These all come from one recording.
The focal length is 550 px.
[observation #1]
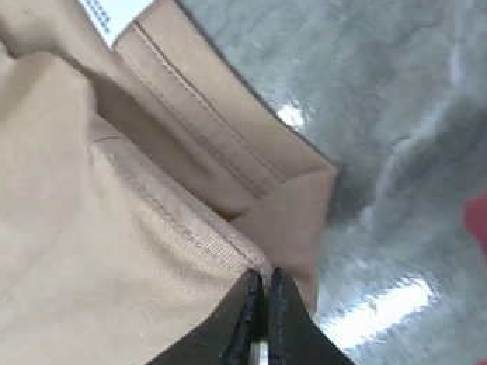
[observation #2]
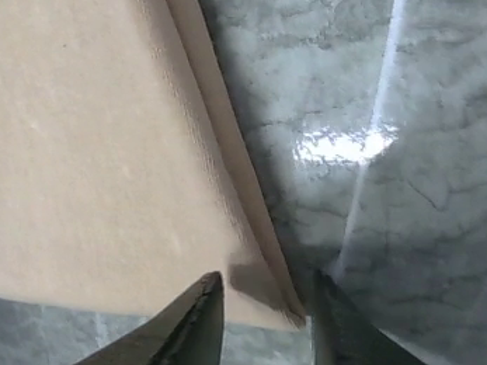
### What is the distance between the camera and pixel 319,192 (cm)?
13.7 cm

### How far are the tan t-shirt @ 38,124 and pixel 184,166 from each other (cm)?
6.9 cm

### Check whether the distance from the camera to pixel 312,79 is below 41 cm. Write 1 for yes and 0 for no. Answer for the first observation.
1

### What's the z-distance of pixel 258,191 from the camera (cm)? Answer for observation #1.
18.9 cm

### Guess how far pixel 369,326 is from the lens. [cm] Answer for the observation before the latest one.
18.7 cm

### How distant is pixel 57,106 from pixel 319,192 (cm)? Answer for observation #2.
9.4 cm

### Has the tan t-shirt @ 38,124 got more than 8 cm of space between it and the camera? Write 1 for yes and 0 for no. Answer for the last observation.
1

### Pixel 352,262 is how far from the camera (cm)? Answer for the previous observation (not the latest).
18.4 cm

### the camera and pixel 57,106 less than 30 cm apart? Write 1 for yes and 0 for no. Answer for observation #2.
1

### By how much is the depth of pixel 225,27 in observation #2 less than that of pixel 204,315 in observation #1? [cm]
5.4 cm

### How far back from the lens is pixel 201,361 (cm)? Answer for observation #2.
12.0 cm

